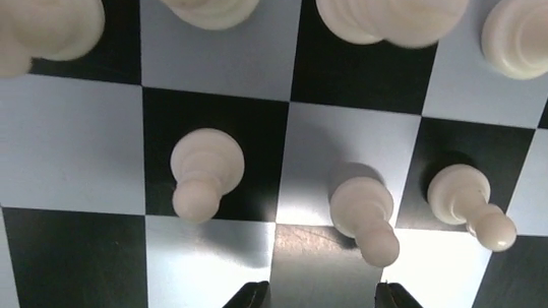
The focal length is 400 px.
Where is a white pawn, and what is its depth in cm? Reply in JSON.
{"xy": [206, 162], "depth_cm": 8.2}
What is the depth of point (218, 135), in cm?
8.6
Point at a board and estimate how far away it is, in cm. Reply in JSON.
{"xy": [112, 283], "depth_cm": 10.2}
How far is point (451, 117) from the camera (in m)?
0.096
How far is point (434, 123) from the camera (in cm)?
9.6
